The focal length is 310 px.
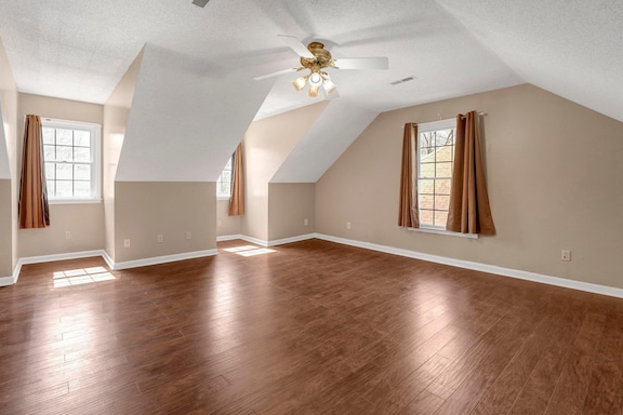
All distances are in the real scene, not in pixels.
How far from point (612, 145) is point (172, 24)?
4.72 meters

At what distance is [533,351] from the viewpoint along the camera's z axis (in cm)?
234

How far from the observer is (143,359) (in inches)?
87.6

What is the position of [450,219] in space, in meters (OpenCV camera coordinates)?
(2.11, 0.19, 4.65)

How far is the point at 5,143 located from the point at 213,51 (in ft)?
7.96

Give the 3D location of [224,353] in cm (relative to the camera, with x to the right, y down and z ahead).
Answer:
(-65, 109, 231)

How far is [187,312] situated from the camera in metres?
3.02

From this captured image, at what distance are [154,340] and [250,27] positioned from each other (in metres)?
2.72

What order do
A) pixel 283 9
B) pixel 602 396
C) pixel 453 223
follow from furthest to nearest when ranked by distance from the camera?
pixel 453 223 > pixel 283 9 > pixel 602 396

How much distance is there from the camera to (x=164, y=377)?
6.62 ft

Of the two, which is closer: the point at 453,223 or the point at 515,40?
the point at 515,40

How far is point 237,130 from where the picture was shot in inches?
181

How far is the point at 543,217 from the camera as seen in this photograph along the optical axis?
3902 millimetres

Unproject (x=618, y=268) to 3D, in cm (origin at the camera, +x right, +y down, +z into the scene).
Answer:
(343, 68, 343)

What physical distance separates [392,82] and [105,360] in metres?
4.16

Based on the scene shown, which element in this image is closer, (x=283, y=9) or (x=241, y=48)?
(x=283, y=9)

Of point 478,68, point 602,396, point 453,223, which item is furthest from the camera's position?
point 453,223

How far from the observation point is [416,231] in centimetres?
522

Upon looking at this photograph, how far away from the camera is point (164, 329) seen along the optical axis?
269cm

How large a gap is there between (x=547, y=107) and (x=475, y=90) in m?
0.90

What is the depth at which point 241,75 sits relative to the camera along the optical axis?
3.65m

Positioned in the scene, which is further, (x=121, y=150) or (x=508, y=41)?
(x=121, y=150)

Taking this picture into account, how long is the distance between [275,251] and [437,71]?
3897mm
